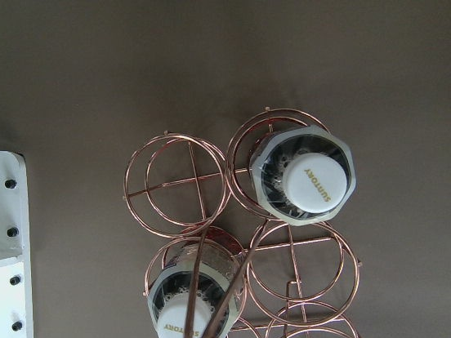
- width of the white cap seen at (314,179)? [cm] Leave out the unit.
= 3.2
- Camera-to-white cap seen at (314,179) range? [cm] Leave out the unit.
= 19.7
